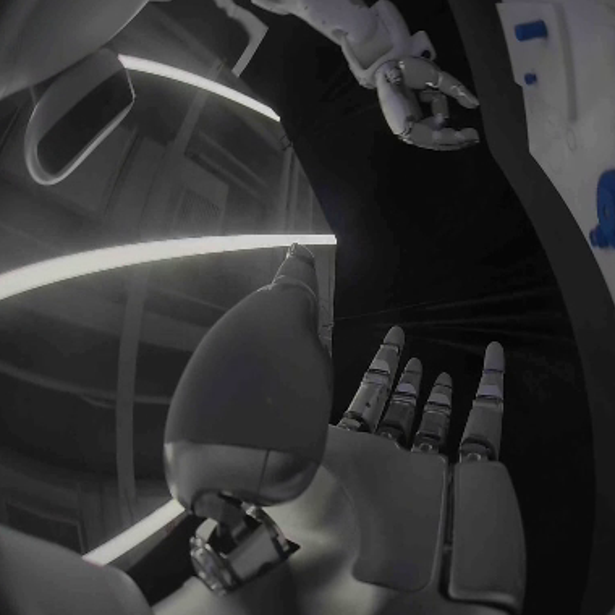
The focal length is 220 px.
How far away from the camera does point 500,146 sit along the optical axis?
36.6 cm

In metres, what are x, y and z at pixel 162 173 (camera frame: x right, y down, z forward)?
(-1.611, -1.143, 1.956)

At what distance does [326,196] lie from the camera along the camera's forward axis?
1.69 m

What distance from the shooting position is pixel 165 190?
1906mm

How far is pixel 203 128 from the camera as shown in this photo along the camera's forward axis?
2205 millimetres

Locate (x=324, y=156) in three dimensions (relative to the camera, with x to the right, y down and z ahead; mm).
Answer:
(115, -938, 1537)

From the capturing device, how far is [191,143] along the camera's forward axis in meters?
2.21

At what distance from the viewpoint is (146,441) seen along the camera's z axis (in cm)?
139.0

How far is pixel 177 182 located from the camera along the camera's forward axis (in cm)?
203.2

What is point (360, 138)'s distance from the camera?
124.8cm

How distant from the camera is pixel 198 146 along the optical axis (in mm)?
2205
